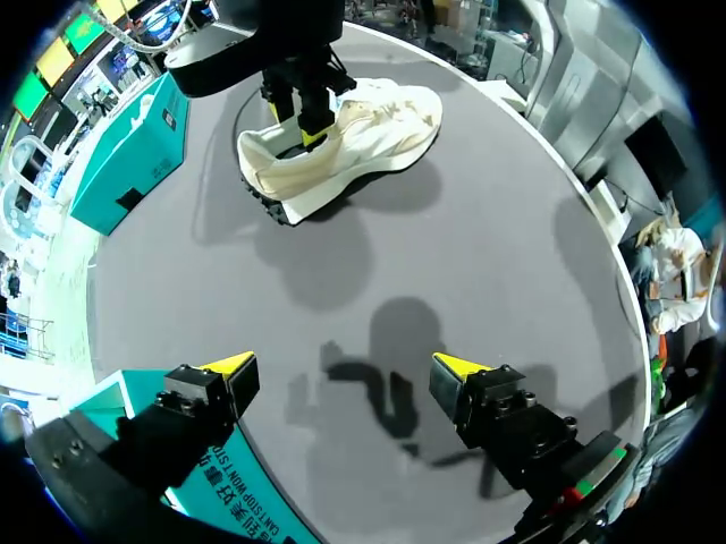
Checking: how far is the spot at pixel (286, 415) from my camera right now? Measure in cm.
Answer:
~22.4cm.
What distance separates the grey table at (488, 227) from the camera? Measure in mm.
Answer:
~260mm.
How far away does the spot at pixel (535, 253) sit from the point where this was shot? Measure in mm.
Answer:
~244mm.
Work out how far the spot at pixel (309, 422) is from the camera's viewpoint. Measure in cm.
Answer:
~22.0cm.
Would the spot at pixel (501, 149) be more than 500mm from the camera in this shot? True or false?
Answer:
False.
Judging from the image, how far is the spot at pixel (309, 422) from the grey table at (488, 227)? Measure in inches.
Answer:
~12.1in.
